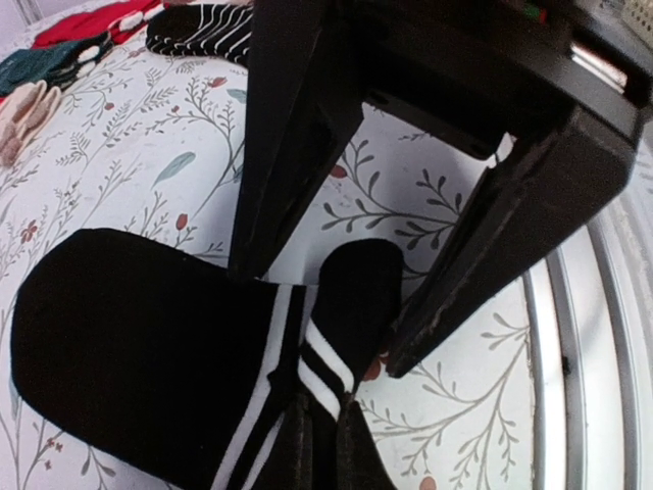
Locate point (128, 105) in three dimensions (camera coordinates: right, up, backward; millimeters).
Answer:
(-128, 88, -192)

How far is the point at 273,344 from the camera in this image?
0.107 meters

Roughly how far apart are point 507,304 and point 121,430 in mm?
143

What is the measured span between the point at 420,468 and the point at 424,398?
0.023m

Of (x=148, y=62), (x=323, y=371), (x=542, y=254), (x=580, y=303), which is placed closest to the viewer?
(x=542, y=254)

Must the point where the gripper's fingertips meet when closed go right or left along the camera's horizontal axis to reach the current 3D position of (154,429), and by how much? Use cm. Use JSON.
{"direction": "left", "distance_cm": 5.5}

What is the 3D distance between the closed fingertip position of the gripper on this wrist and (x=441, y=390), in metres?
0.039

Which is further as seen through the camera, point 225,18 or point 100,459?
point 225,18

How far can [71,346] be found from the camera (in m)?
0.103

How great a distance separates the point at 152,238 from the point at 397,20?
124 millimetres

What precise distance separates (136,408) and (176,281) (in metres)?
0.048

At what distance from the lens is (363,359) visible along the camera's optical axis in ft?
0.303

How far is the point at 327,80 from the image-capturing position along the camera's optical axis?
7.8 cm

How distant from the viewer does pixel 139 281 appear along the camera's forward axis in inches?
4.64

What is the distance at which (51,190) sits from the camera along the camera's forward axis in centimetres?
15.7

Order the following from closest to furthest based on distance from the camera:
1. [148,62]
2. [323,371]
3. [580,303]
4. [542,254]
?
[542,254] → [323,371] → [580,303] → [148,62]

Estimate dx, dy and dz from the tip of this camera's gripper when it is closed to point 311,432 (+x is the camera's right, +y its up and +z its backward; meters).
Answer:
(-0.003, 0.004, 0.016)

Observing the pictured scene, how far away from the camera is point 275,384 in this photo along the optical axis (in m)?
0.100

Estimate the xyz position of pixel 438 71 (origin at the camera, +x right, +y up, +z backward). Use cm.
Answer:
(2.7, 4.0, -7.4)

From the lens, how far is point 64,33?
0.281 meters

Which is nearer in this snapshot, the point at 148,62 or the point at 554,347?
the point at 554,347

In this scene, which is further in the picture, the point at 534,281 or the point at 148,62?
the point at 148,62

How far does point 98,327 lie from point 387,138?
0.149 metres

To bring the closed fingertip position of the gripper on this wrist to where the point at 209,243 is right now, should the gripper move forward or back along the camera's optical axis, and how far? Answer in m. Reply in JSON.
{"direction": "forward", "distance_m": 0.040}

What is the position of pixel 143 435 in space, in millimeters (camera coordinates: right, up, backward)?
(-59, -63, -91)

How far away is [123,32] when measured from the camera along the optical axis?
0.252 m

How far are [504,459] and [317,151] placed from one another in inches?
4.64
